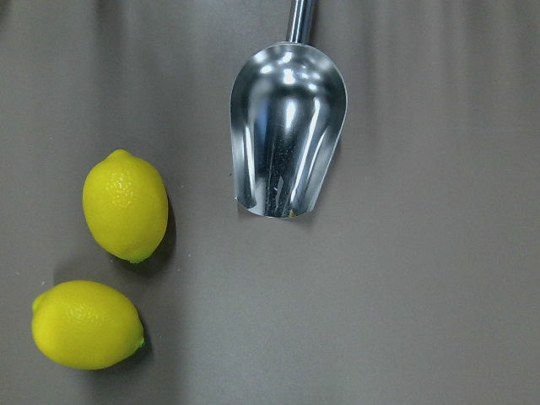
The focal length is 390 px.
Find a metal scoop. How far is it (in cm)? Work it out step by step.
Location: (289, 94)
Edges: (231, 108), (345, 108)
Apparent span = 345 − 231 = 114 px
Physical span ≈ 9.6 cm
Depth = focal length × physical span ÷ apparent span = 390 × 9.6 ÷ 114 = 32.8 cm
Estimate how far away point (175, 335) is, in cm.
36.5
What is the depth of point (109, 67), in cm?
35.9
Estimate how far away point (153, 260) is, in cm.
36.4
